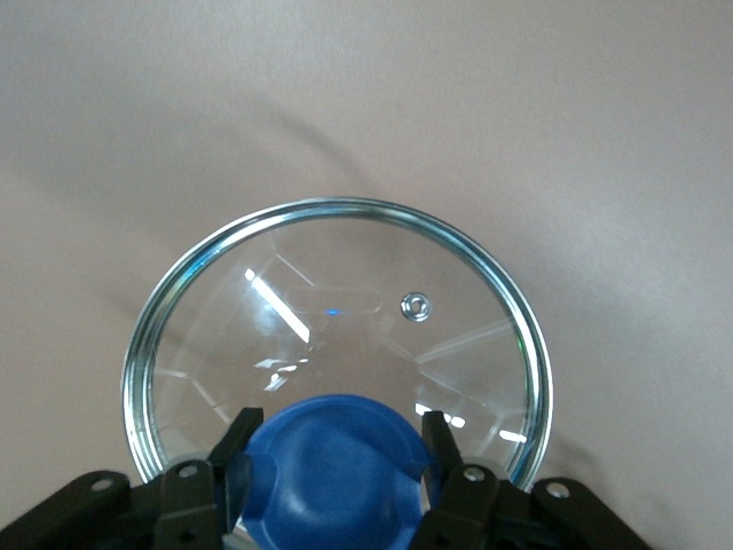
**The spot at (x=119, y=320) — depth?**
31.3 cm

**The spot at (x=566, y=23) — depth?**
24.8 cm

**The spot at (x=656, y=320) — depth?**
30.7 cm

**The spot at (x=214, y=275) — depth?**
26.7 cm

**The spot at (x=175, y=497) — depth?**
10.0 cm

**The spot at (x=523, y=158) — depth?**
27.3 cm

